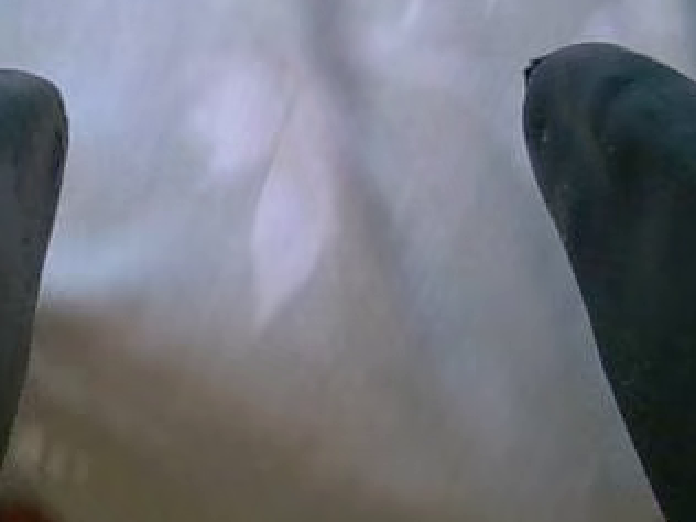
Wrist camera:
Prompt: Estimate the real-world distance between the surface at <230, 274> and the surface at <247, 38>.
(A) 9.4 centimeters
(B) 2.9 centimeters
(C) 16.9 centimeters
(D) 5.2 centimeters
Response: (D) 5.2 centimeters

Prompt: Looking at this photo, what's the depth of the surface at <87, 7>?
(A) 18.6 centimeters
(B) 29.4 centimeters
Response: (A) 18.6 centimeters

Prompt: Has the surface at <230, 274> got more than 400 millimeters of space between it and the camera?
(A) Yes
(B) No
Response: (B) No

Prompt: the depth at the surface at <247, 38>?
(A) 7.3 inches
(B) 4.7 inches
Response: (A) 7.3 inches

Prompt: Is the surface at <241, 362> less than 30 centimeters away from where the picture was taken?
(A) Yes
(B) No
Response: (A) Yes

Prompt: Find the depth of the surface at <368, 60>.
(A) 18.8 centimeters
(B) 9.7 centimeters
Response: (A) 18.8 centimeters

